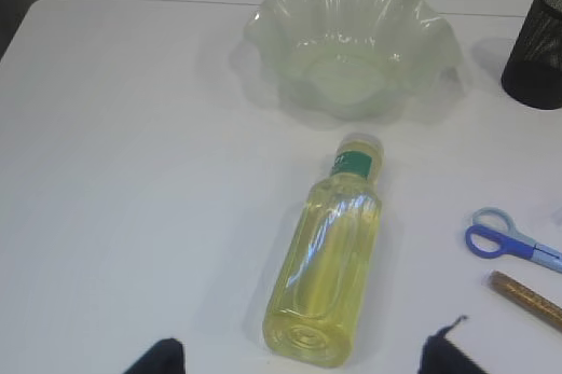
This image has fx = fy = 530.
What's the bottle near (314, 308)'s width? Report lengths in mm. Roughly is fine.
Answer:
57 mm
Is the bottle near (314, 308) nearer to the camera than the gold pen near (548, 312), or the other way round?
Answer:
The bottle
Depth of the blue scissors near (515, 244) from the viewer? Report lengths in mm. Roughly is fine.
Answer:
448 mm
